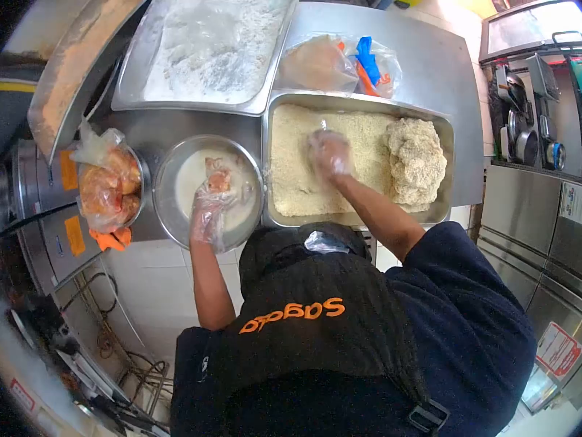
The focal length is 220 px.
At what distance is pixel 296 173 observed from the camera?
0.547 meters

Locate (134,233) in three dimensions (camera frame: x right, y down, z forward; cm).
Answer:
(-158.5, 15.7, 185.7)

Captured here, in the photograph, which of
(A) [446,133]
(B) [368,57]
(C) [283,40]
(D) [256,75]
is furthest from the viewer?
(A) [446,133]

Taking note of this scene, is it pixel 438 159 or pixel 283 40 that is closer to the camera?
pixel 283 40

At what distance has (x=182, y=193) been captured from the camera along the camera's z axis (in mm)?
543

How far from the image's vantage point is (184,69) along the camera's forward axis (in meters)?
0.368

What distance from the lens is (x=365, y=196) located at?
41.8cm

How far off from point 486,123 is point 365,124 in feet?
5.862

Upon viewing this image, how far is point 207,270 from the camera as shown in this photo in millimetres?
418

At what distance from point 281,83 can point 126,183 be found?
1.526 feet

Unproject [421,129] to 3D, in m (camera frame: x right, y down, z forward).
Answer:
(0.320, -0.220, 0.453)

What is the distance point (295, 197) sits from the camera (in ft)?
1.857

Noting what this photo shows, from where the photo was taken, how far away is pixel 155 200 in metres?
0.467

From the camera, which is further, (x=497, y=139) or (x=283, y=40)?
(x=497, y=139)

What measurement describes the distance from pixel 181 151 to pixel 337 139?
390 mm

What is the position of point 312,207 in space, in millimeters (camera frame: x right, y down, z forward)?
(56, -28, 580)

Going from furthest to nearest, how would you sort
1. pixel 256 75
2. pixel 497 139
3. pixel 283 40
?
pixel 497 139 > pixel 256 75 > pixel 283 40

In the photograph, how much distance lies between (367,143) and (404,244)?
32.7cm

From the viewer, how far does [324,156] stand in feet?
1.628

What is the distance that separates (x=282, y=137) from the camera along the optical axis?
1.681 feet

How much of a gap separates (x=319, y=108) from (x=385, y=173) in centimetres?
25.5

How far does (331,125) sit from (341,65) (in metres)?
0.225
